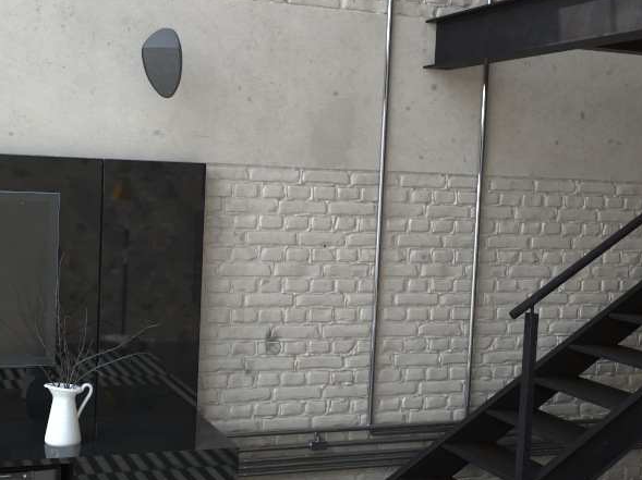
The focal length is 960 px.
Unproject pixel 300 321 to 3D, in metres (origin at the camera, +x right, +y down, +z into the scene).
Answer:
(-0.10, 0.41, 4.81)

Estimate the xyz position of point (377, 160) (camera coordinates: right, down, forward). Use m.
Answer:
(0.28, -0.40, 4.91)

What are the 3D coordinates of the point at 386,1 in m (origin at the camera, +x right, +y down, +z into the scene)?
(0.32, -1.19, 4.87)

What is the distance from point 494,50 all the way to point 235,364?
1915 millimetres

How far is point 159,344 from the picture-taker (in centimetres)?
442

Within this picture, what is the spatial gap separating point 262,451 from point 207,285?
874 mm

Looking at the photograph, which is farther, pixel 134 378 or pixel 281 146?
pixel 281 146

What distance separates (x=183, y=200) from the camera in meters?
4.42

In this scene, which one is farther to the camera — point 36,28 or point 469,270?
point 469,270

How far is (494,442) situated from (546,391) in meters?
0.41

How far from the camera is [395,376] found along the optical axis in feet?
16.6

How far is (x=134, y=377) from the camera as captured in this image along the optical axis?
438 centimetres

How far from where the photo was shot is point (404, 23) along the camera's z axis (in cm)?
491

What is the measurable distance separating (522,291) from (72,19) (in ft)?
9.08

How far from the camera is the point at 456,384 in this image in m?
5.21

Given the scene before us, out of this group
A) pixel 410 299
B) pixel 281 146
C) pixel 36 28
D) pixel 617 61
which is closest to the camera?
pixel 36 28

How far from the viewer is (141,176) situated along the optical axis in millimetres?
4324

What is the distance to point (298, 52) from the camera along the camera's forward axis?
469 cm

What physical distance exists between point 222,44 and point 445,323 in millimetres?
1873

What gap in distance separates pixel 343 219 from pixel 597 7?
5.22 ft

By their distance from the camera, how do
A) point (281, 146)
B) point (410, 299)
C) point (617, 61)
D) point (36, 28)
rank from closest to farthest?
point (36, 28)
point (281, 146)
point (410, 299)
point (617, 61)

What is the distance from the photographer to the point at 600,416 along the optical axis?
563cm

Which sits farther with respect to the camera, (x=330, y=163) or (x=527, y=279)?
(x=527, y=279)
